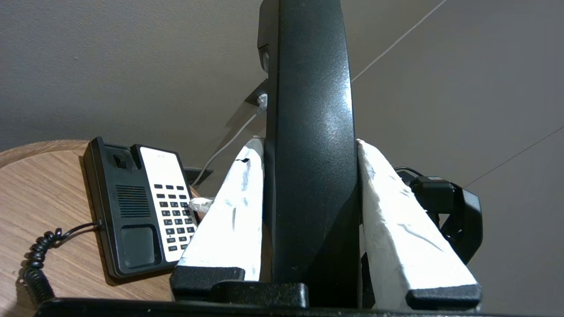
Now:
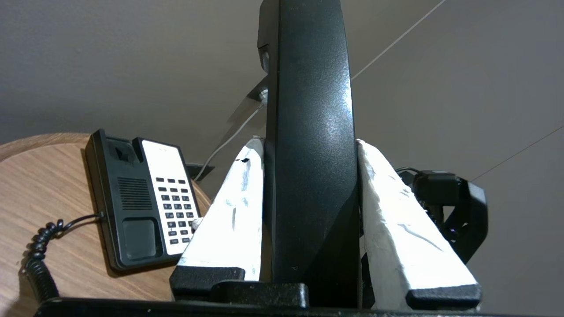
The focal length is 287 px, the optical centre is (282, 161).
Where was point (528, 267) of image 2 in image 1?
[526, 270]
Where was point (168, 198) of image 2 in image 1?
[166, 204]
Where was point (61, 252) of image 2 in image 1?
[58, 260]
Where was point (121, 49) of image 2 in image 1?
[119, 56]
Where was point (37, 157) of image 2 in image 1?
[34, 165]
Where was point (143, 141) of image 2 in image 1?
[141, 148]
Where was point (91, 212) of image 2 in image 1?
[89, 220]
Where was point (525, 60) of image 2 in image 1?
[521, 64]
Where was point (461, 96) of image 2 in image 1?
[458, 99]
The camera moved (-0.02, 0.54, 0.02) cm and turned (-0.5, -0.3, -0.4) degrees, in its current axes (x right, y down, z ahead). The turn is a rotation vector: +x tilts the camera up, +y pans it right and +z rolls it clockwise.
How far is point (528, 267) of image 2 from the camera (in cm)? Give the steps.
Match in image 1: (526, 270)
Lens distortion: small
Without the rotation = (526, 270) rotated by (0.5, 0.3, 0.4) degrees = (527, 269)
Shift in y = 269 - 267 = 2 px, too small to triangulate
Depth by eye ≈ 65.2 cm
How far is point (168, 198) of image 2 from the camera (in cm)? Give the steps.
Match in image 1: (166, 204)
Lens distortion: small
Without the rotation = (166, 204) rotated by (0.5, 0.3, 0.4) degrees = (168, 201)
Shift in y = 201 - 198 = 3 px, too small to triangulate
Depth by eye ≈ 46.1 cm
